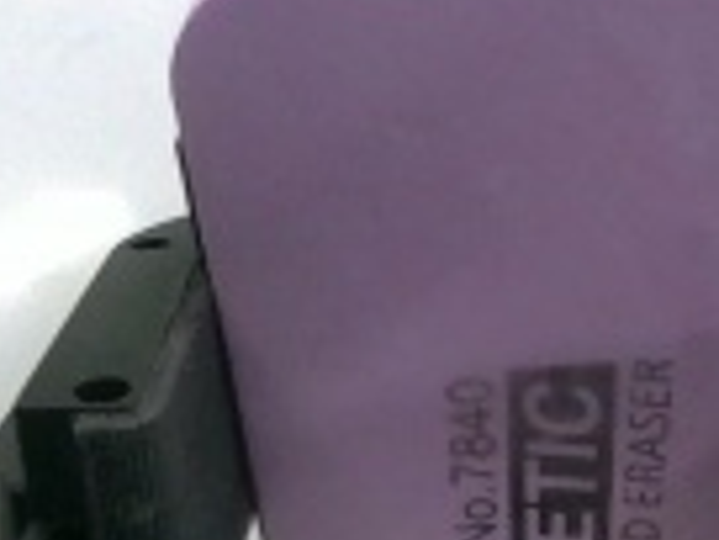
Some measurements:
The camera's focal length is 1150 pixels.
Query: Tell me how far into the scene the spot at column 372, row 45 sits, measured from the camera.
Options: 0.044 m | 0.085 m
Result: 0.085 m
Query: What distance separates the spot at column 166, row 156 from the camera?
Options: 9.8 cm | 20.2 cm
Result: 20.2 cm
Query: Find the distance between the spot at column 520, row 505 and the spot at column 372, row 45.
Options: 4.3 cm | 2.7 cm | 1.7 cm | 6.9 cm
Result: 4.3 cm
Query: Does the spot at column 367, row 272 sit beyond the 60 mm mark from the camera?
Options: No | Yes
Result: Yes
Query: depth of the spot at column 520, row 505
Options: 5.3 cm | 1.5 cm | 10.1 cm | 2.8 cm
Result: 10.1 cm
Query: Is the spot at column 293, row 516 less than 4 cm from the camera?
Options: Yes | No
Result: No
